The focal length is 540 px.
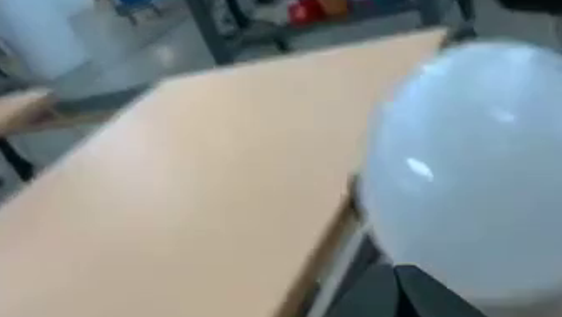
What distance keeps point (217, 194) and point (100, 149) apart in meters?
0.444

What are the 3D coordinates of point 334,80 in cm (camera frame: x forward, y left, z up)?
(95.5, -9.6, 13.5)

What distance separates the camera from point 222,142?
2.989 feet

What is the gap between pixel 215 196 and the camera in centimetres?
75.6

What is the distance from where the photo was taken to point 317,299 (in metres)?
0.533

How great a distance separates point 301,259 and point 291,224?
70 mm

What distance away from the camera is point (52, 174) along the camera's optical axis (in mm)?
1091

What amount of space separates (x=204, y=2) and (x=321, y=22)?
0.649 metres

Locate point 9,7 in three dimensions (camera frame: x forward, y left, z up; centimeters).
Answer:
(485.1, 223.9, 124.4)

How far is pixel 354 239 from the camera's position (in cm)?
54.5

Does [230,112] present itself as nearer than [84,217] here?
No

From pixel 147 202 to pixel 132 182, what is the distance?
3.79 inches

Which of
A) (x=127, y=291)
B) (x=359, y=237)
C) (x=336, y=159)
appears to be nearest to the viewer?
(x=359, y=237)

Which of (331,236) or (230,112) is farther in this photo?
(230,112)

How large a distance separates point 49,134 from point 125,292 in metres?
3.570

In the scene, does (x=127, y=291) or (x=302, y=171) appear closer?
(x=127, y=291)

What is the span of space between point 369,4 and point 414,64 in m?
1.694

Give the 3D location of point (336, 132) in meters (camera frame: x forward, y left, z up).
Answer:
(0.780, -0.081, 0.036)

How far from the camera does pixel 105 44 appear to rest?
219.19 inches

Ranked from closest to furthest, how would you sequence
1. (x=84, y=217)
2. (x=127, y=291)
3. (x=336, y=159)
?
(x=127, y=291) → (x=336, y=159) → (x=84, y=217)

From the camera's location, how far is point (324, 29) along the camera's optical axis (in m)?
2.711

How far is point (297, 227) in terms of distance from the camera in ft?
2.012

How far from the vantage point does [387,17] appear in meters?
2.504
